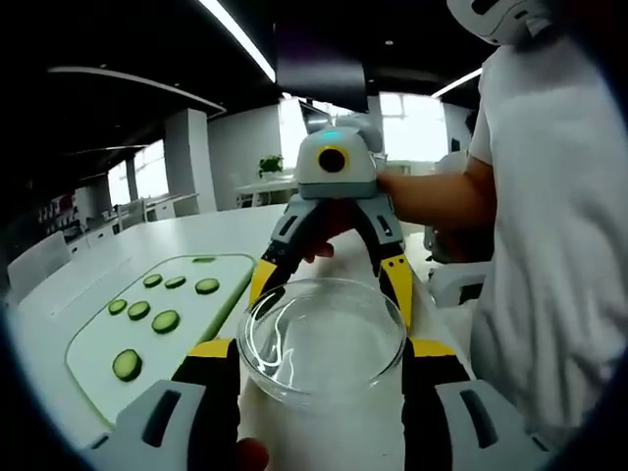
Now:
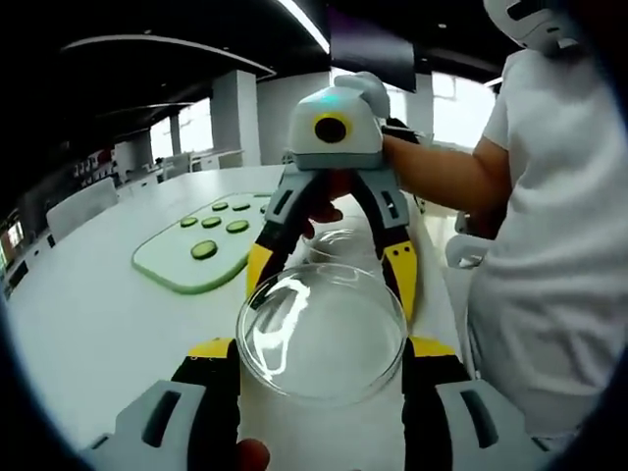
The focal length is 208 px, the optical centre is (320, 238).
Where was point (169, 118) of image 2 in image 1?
[125, 161]
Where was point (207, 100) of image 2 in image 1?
[161, 142]
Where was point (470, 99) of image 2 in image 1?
[419, 114]
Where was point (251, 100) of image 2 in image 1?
[203, 140]
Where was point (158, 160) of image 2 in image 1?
[116, 207]
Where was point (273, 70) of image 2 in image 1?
[223, 106]
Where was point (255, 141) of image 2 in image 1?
[209, 184]
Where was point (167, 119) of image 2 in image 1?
[123, 162]
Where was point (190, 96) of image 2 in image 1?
[145, 138]
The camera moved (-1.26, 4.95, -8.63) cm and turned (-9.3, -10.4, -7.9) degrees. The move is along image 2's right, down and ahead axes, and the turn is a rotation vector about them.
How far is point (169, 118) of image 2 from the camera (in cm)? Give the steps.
Same point in image 1: (125, 161)
Lens distortion: too large to triangulate
Depth ≈ 438.5 cm
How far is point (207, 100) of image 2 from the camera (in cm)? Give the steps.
Same point in image 1: (161, 142)
Lens distortion: too large to triangulate
Depth ≈ 395.7 cm
